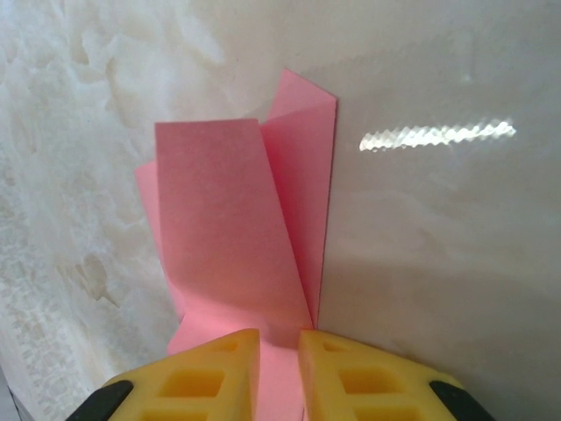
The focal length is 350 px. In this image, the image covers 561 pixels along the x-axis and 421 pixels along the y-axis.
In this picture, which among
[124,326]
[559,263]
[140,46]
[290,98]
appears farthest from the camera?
[124,326]

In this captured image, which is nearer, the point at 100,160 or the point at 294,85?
the point at 294,85

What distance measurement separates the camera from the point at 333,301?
8.4 centimetres

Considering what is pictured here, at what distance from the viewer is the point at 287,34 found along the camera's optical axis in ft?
0.232

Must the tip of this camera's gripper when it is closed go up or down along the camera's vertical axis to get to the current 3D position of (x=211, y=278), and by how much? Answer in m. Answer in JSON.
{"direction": "up", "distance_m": 0.018}

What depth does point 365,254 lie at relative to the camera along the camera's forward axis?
7.5 centimetres

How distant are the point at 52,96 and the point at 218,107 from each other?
4.16 inches

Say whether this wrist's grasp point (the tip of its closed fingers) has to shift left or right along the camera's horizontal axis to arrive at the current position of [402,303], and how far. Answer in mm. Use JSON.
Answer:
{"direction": "right", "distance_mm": 25}

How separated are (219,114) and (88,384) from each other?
24.5 cm

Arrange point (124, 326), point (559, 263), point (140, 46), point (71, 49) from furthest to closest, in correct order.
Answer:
1. point (124, 326)
2. point (71, 49)
3. point (140, 46)
4. point (559, 263)

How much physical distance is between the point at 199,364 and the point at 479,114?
6.9 cm

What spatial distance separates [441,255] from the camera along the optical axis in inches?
2.56

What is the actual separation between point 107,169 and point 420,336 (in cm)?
12.5

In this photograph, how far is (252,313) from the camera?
92 millimetres

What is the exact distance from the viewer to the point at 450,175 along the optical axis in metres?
0.060

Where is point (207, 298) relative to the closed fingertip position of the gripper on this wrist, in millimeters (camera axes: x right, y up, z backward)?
(-21, 12, -2)

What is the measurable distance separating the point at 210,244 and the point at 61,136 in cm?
11.3

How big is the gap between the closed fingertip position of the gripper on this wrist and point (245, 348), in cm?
2.0

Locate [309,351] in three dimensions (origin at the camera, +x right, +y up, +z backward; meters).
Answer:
(0.006, -0.031, -0.077)

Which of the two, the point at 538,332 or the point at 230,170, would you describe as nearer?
the point at 538,332

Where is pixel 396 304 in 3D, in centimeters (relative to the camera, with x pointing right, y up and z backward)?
(2.5, -1.9, -7.4)

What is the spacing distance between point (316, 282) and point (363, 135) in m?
0.037

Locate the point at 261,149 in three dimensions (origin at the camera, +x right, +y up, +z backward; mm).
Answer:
(-4, 14, -76)

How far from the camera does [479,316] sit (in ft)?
0.209

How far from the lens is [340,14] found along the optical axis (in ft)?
0.207

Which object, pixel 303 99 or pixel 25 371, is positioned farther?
pixel 25 371

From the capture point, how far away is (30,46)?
0.148 metres
